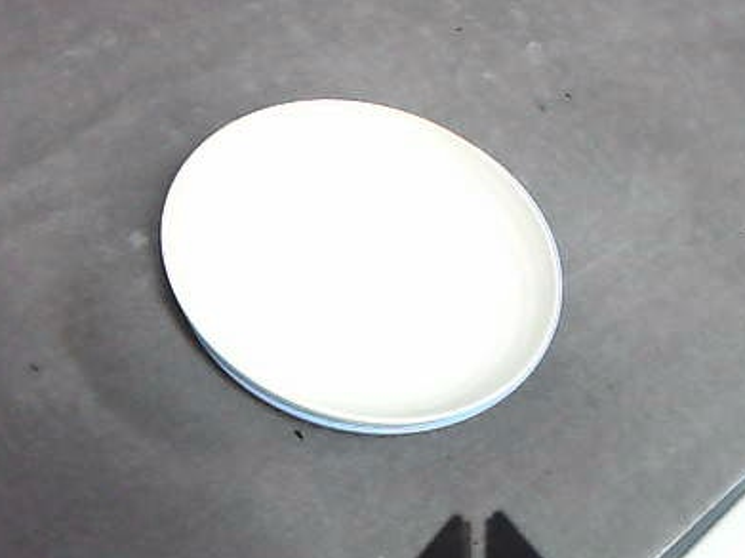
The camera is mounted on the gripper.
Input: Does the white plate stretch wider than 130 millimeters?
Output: Yes.
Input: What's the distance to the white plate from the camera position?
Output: About 465 millimeters.
